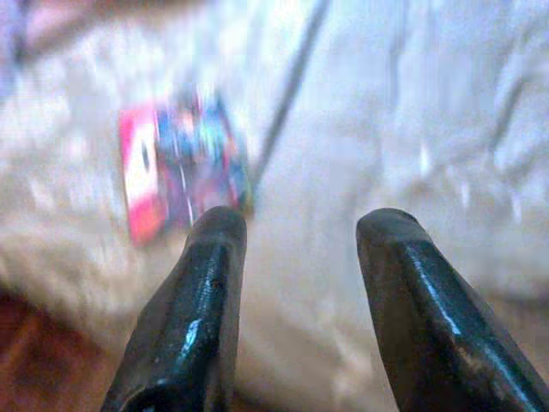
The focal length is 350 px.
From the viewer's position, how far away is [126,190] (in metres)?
0.40

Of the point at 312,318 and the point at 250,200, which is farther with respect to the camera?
the point at 250,200

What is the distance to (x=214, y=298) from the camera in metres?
0.06

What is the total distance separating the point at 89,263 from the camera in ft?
1.24

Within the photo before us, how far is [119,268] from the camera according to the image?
1.206 ft

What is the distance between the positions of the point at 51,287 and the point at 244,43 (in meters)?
0.41

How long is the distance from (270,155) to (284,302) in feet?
0.54

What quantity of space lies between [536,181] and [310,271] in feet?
0.83

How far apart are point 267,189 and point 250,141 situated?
0.07m

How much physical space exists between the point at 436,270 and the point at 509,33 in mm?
538

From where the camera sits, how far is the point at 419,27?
18.74 inches

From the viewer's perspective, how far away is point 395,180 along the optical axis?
0.37 m

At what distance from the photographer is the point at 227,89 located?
45.1 cm

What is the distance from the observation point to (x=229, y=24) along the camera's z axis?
52.2 centimetres

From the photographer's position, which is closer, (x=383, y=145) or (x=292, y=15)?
(x=383, y=145)

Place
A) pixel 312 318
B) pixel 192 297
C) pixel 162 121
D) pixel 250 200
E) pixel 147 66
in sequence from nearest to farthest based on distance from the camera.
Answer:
pixel 192 297 → pixel 312 318 → pixel 250 200 → pixel 162 121 → pixel 147 66

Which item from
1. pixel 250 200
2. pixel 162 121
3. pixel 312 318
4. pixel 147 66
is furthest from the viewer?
pixel 147 66

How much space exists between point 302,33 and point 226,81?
13.6 cm

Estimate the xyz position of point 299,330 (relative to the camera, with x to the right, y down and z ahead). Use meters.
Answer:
(0.024, 0.115, 0.317)

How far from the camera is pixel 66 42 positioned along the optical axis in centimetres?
54.5

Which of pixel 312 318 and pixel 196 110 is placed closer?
pixel 312 318

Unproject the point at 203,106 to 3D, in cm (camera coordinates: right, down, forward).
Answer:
(-8.9, -12.8, 44.0)

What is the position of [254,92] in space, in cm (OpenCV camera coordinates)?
(-2.4, -14.7, 44.5)
